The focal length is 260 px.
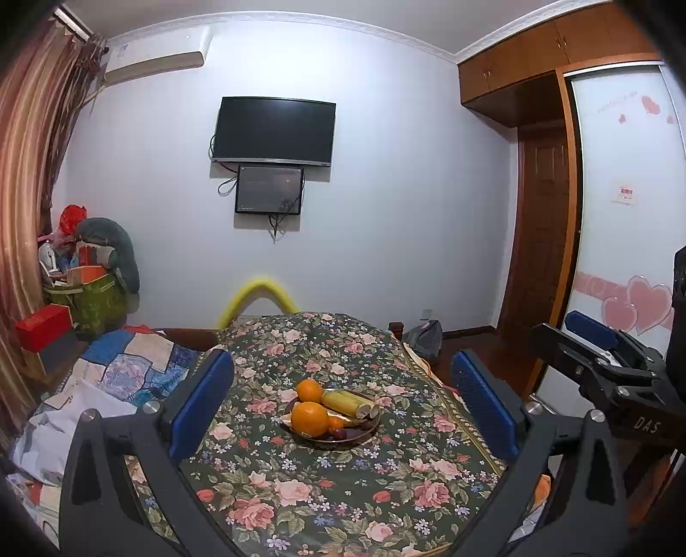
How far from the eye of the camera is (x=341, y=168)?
160.1cm

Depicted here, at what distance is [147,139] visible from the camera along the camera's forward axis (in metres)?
1.188

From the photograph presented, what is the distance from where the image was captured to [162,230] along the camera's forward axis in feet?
4.493

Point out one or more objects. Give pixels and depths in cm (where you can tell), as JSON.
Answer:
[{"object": "smaller screen", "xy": [269, 190], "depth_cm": 144.4}, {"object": "bed", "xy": [112, 377]}, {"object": "TV", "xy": [275, 131], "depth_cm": 137.1}]

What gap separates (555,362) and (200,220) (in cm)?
171.2

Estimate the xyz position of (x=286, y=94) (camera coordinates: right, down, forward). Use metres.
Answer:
(-0.373, -1.173, 1.382)

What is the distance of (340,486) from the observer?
0.312 metres

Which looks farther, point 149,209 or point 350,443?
point 149,209

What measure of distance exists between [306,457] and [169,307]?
1.568 meters

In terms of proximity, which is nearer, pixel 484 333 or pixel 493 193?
pixel 493 193

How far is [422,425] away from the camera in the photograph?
0.476m

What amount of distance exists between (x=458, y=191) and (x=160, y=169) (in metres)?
2.145

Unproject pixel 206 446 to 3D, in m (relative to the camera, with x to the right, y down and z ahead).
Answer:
(-0.232, 0.289, 0.334)

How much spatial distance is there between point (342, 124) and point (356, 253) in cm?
88.7

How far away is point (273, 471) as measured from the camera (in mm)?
329

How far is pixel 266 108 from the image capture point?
4.330 feet

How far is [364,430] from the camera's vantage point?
43.4 centimetres

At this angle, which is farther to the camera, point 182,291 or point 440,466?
point 182,291
